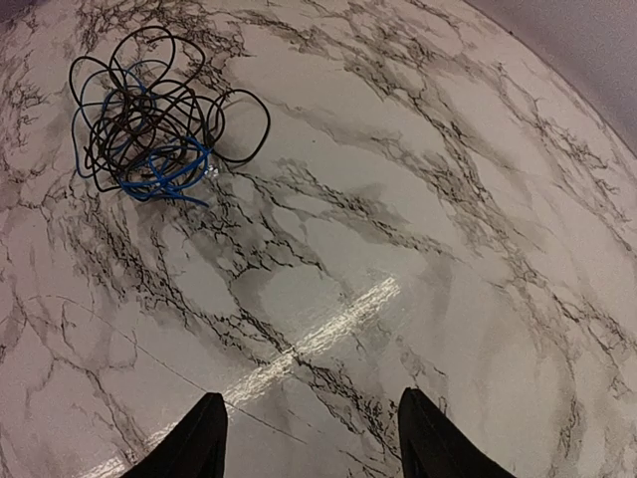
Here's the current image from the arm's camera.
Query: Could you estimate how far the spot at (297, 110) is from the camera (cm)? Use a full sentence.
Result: From the viewpoint of this photo, the spot at (297, 110) is 24.4 cm away.
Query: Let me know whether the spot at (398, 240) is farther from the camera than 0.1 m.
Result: Yes.
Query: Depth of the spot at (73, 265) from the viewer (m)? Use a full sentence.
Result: The estimated depth of the spot at (73, 265) from the camera is 0.197 m.
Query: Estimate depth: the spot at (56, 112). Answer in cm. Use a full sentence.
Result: The camera is separated from the spot at (56, 112) by 25.2 cm.
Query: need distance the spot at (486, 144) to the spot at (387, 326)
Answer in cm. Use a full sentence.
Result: The 3D distance between the spot at (486, 144) and the spot at (387, 326) comes to 16.1 cm.
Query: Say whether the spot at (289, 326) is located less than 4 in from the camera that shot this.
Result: No.
